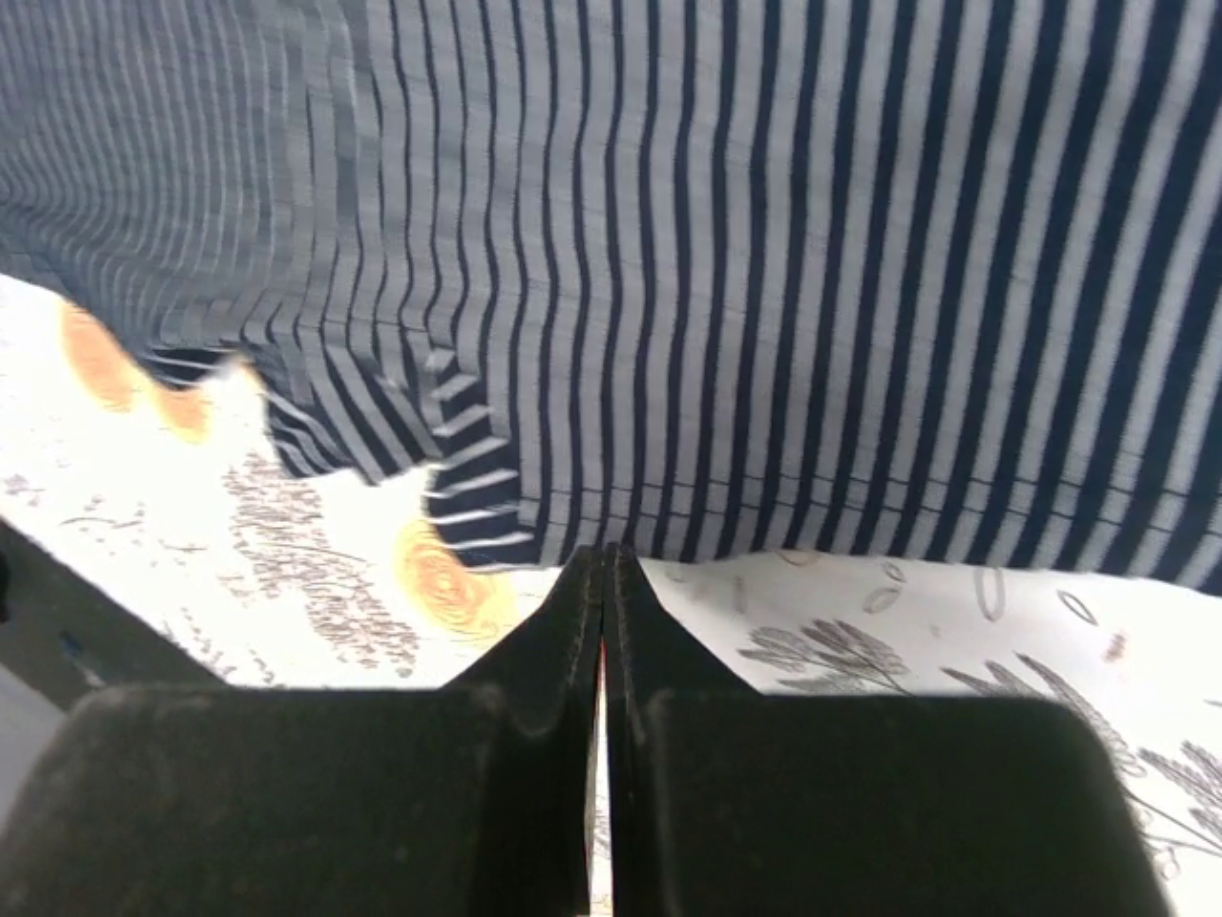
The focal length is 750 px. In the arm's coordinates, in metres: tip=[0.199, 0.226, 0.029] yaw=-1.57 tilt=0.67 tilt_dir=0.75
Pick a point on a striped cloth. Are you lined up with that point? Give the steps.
Striped cloth: at (701, 277)
Spot straight below the gripper: (637, 533)
Gap right in the picture ≈ 0.012 m
Gap up in the picture ≈ 0.054 m
Picture right, in the arm's axes = (cos(yaw), sin(yaw)) = (cos(-1.57), sin(-1.57)) = (0.001, -1.000)
Picture up, in the arm's axes = (-sin(yaw), cos(yaw)) = (1.000, 0.001)
Move = gap right × picture right + gap up × picture up = 0.012 × (0.001, -1.000) + 0.054 × (1.000, 0.001) = (0.054, -0.012) m
New position = tip + move = (0.199, 0.226) + (0.054, -0.012) = (0.253, 0.214) m
Length of the move = √(0.054² + (-0.012)²) = 0.055 m
Lined up (within 0.02 m)? 0.055 ≥ 0.02, so no
